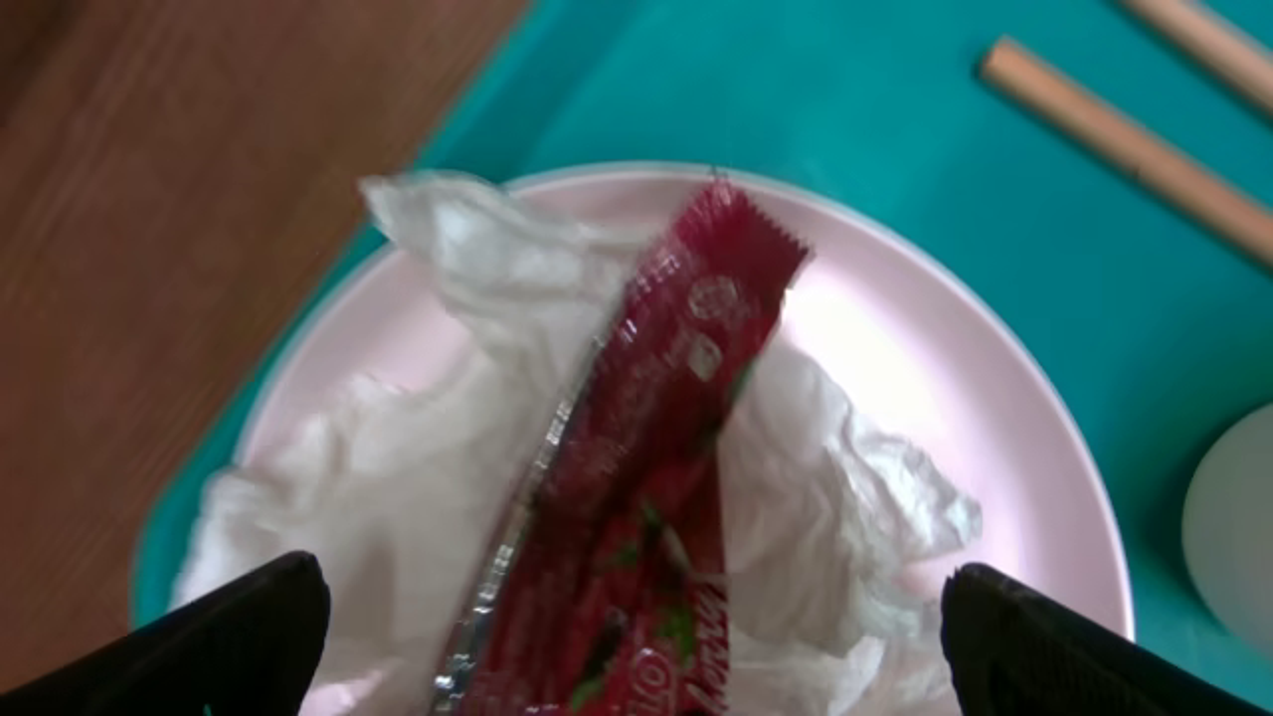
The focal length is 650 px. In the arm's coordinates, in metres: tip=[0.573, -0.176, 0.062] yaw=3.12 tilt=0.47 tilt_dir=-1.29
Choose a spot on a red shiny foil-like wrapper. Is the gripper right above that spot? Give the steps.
Red shiny foil-like wrapper: at (621, 589)
Going straight down, the gripper lands at: (649, 555)
Error right in the image ≈ -0.005 m
Error up in the image ≈ -0.005 m
Image right, in the arm's axes = (cos(yaw), sin(yaw)) = (cos(3.12), sin(3.12)) = (-1.000, 0.022)
Image up, in the arm's axes = (-sin(yaw), cos(yaw)) = (-0.022, -1.000)
Move = error right * image right + error up * image up = -0.005 * (-1.000, 0.022) + (-0.005) * (-0.022, -1.000) = (0.005, 0.005) m
New position = tip + move = (0.573, -0.176) + (0.005, 0.005) = (0.578, -0.171) m
Length of the move = sqrt(0.005^2 + 0.005^2) = 0.007 m
Lined up (within 0.02 m)? 0.007 < 0.02, so yes
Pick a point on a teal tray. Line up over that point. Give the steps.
Teal tray: at (816, 92)
Going straight down, the gripper lands at: (649, 555)
Error right in the image ≈ 0.032 m
Error up in the image ≈ 0.096 m
Image right, in the arm's axes = (cos(yaw), sin(yaw)) = (cos(3.12), sin(3.12)) = (-1.000, 0.022)
Image up, in the arm's axes = (-sin(yaw), cos(yaw)) = (-0.022, -1.000)
Move = error right * image right + error up * image up = 0.032 * (-1.000, 0.022) + 0.096 * (-0.022, -1.000) = (-0.034, -0.095) m
New position = tip + move = (0.573, -0.176) + (-0.034, -0.095) = (0.539, -0.271) m
Length of the move = sqrt((-0.034)^2 + (-0.095)^2) = 0.101 m
Already lined up (within 0.02 m)? 0.101 >= 0.02, so no
